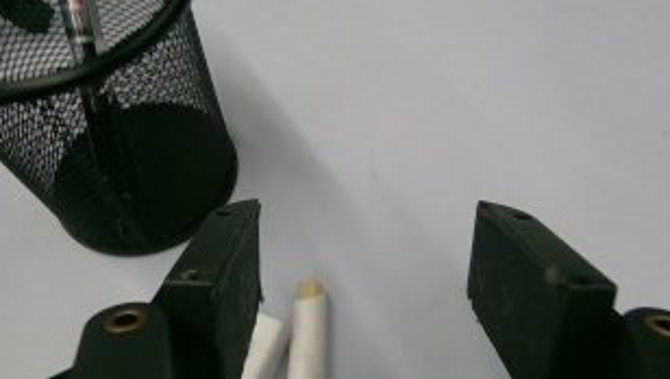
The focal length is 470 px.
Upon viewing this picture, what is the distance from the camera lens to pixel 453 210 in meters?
0.207

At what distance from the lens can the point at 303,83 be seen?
248 millimetres

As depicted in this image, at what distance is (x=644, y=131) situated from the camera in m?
0.232

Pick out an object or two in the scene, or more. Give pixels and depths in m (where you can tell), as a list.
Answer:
- dark pen (70, 5): 0.154 m
- black mesh pen cup (66, 92)

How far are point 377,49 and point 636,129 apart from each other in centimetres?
13.5

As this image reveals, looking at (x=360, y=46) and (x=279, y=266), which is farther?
(x=360, y=46)

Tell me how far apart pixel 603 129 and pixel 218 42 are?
20.6 cm

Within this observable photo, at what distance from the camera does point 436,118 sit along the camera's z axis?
0.236 metres

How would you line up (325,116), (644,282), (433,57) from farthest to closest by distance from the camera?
(433,57) → (325,116) → (644,282)

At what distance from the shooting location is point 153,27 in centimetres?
12.4

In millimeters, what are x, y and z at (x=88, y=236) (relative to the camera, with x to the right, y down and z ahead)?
(-99, 19, 185)

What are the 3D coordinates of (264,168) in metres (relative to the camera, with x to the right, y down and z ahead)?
(-0.033, -0.009, 0.219)

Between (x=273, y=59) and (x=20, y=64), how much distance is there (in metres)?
0.124

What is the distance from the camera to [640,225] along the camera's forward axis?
204 millimetres

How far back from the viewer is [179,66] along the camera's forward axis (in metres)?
0.148

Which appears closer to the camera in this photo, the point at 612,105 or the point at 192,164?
the point at 192,164

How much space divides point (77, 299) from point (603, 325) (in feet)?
0.602

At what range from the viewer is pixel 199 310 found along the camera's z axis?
0.227 ft
